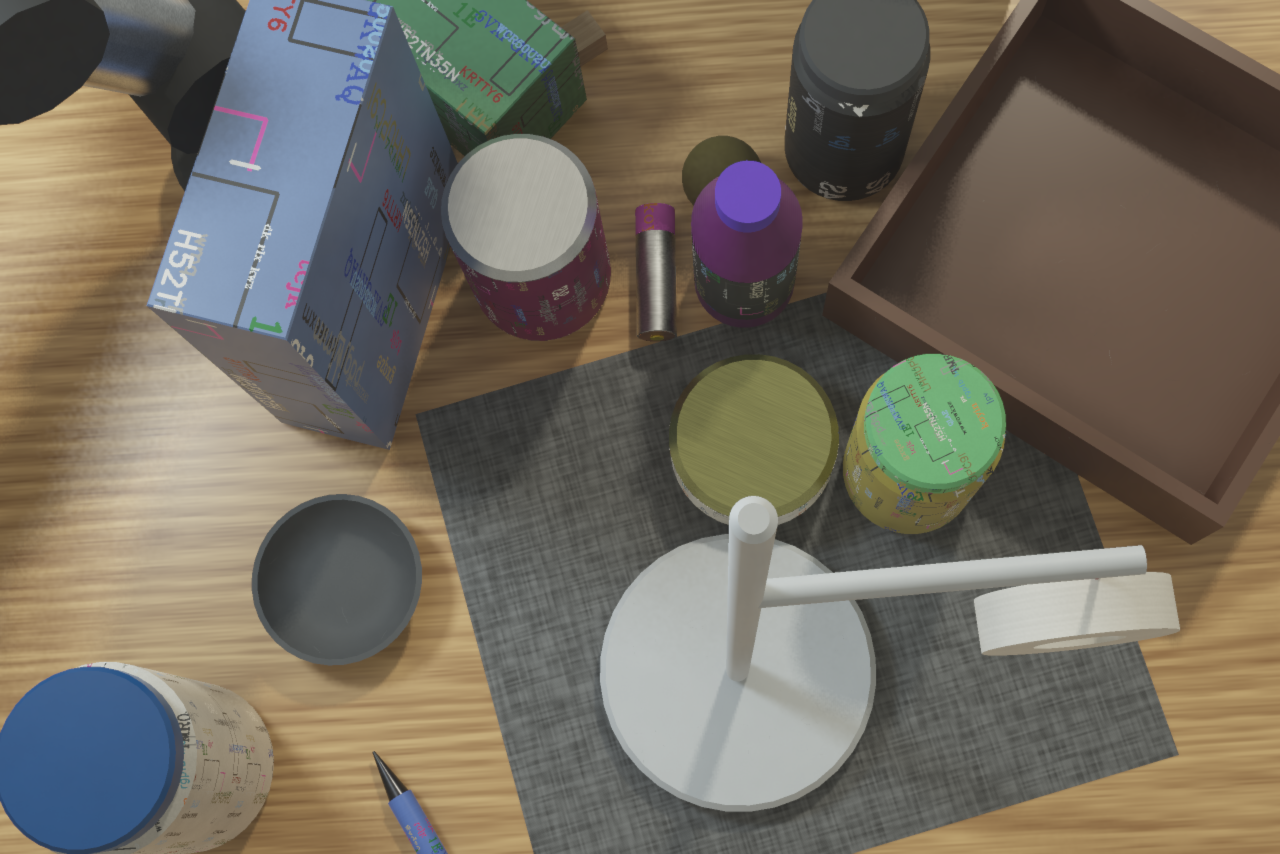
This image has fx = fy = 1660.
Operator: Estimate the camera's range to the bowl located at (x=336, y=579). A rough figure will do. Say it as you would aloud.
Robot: eighty-five centimetres
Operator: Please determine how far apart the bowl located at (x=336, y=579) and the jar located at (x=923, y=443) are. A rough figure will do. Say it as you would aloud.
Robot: thirty-one centimetres
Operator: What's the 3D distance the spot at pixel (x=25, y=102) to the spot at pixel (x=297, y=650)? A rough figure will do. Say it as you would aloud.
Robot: thirty centimetres
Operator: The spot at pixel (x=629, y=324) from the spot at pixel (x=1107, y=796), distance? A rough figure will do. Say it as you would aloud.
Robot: thirty-four centimetres
